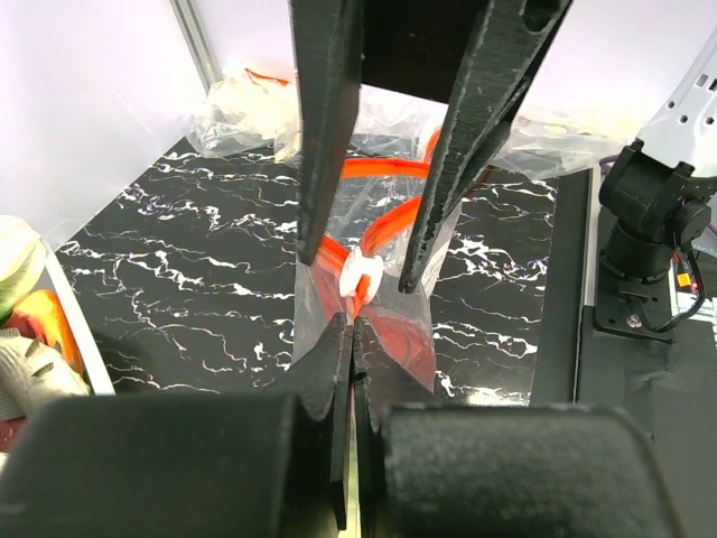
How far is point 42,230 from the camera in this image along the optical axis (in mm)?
653

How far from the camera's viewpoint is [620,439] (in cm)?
3.4

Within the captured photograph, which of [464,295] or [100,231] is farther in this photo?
[100,231]

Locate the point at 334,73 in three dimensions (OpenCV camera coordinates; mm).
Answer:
(-7, -53, 115)

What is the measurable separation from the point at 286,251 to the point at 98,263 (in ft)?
0.95

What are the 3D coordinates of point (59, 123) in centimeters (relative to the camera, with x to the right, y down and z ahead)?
(-44.9, -22.3, 64.5)

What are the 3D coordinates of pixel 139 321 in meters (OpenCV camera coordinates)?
(-0.278, 0.061, 0.548)

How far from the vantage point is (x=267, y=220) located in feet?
2.14

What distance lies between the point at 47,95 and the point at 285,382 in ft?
2.42

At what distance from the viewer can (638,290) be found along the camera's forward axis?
461mm

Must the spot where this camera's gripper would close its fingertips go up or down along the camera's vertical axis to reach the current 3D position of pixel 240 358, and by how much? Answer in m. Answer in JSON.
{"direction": "down", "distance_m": 0.076}

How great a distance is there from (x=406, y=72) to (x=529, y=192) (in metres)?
0.51

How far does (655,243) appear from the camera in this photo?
0.43m

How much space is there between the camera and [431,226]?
0.12m

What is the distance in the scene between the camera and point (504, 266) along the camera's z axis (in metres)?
0.53

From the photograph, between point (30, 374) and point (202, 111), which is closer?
point (30, 374)

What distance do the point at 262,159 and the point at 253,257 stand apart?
0.25m

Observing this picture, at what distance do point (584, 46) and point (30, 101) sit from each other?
2.557 ft

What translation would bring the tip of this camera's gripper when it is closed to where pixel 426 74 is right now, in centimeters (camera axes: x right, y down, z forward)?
(2.6, -9.1, 0.7)

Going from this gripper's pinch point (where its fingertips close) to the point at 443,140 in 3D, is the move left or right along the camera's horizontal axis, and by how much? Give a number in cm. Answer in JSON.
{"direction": "right", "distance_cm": 2.5}

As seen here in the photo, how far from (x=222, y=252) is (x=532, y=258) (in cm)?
41.3

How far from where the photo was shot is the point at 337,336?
124 mm

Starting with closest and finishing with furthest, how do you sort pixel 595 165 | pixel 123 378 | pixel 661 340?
1. pixel 661 340
2. pixel 123 378
3. pixel 595 165

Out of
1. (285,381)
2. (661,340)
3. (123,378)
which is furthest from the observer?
(123,378)

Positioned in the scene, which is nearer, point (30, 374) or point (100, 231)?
point (30, 374)

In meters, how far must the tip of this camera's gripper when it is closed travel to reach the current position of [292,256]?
0.45

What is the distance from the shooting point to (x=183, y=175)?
77.2cm
